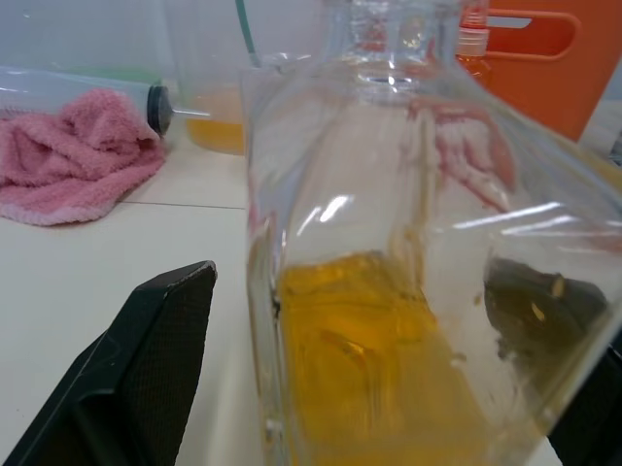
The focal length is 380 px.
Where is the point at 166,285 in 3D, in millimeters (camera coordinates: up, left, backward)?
(-9, 25, -67)

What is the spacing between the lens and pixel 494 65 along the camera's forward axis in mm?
270

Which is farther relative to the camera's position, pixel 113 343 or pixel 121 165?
pixel 121 165

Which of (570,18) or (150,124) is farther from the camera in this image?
(150,124)

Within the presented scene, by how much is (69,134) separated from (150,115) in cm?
6.1

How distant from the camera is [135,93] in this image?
310 millimetres

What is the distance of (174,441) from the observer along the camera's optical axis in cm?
6.3

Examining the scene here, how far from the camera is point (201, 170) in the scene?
0.323 metres

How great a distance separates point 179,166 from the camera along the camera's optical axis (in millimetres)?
326

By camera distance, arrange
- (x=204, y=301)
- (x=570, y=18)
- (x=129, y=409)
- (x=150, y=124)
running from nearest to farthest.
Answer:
1. (x=129, y=409)
2. (x=204, y=301)
3. (x=570, y=18)
4. (x=150, y=124)

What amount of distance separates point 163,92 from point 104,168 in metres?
0.088

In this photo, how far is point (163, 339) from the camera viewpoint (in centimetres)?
6.1

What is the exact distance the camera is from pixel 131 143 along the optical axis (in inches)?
11.43

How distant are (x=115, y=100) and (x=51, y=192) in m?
0.076

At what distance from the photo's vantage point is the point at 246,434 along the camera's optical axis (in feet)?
0.427

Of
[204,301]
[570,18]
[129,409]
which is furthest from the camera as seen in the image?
[570,18]

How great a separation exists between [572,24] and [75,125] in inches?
13.93

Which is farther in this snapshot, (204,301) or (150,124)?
(150,124)

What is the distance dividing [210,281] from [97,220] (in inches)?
7.83

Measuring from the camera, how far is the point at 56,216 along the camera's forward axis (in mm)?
235

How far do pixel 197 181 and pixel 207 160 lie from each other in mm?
42

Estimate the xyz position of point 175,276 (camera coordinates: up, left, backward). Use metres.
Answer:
(-0.009, 0.026, -0.075)

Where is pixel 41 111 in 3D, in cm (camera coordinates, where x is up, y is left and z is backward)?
(9.4, 20.7, -29.2)
